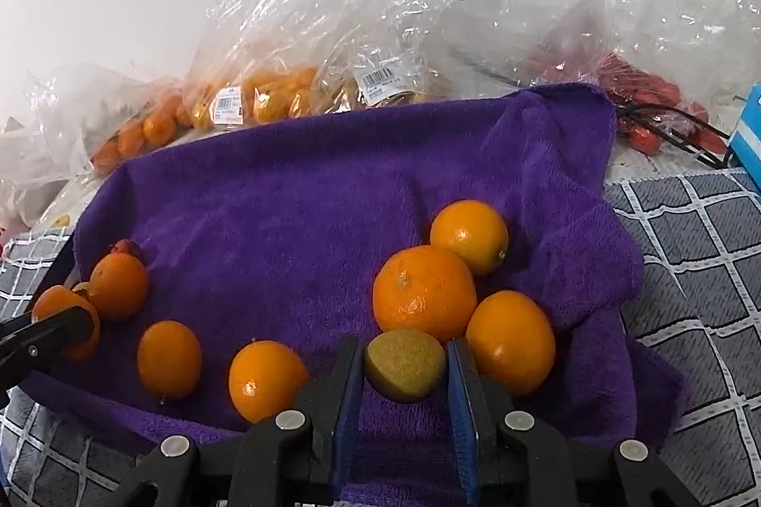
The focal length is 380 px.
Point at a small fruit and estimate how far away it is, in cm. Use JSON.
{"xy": [268, 373], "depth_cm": 12.1}
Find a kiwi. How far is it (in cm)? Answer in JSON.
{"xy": [405, 362], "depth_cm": 10.7}
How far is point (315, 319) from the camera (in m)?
0.165
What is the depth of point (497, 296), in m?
0.130
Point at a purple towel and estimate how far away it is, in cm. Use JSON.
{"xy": [265, 231], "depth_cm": 21.5}
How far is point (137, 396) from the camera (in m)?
0.146
